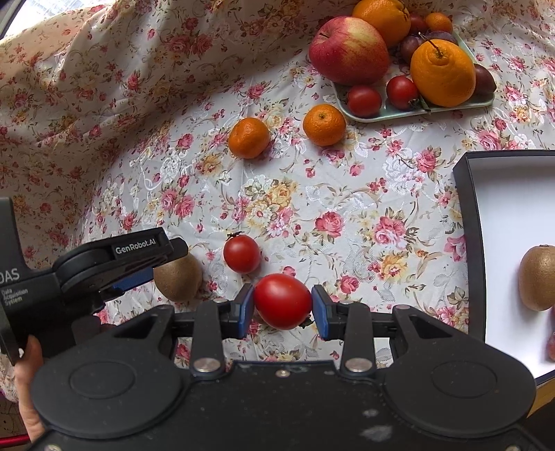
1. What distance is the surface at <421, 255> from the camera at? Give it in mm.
202 millimetres
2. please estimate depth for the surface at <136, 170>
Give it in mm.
324 millimetres
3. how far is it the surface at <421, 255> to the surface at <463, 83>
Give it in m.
0.161 metres
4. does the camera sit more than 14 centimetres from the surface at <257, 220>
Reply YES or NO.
YES
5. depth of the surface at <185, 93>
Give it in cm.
31.9 centimetres
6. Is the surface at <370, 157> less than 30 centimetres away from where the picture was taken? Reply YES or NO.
YES
